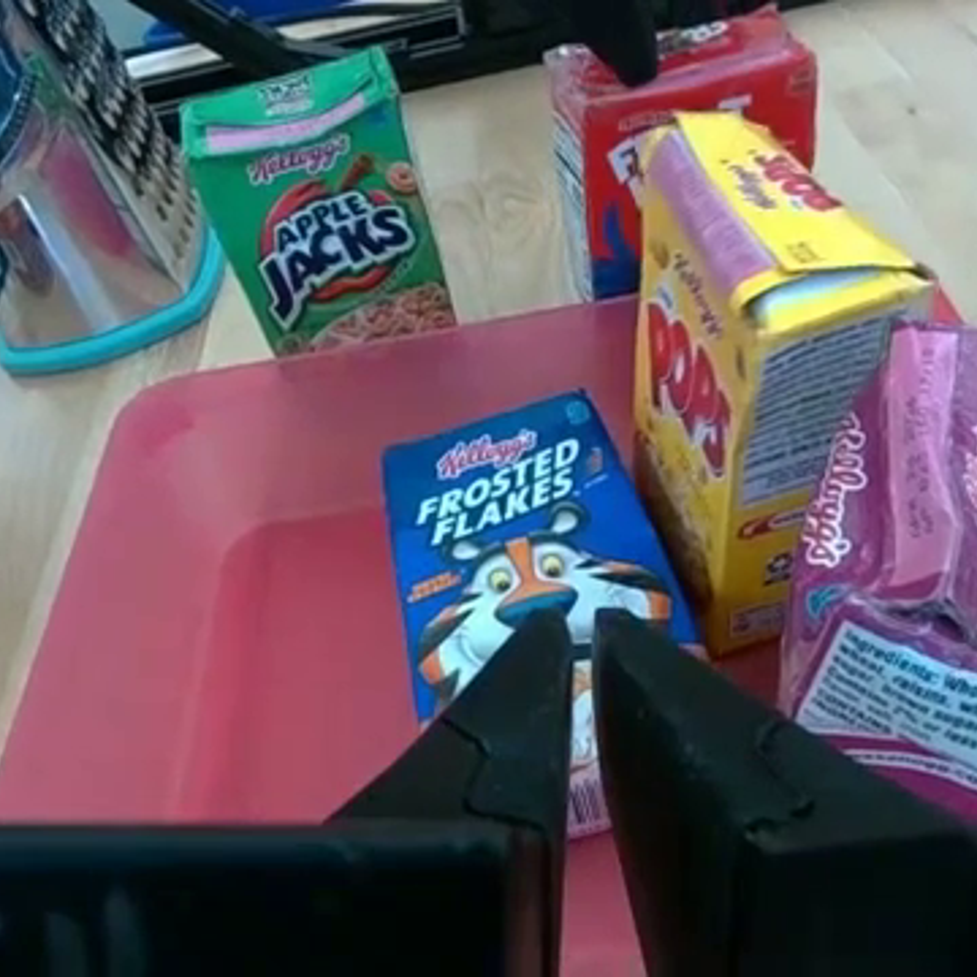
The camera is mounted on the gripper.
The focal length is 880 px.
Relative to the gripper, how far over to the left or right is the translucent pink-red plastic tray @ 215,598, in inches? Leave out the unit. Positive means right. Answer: -4.1
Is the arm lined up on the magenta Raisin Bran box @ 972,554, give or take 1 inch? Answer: no
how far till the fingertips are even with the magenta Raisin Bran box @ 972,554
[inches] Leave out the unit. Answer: 0.8
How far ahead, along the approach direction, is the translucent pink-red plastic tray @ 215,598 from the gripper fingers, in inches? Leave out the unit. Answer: 7.0
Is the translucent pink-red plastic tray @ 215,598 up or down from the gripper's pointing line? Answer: down
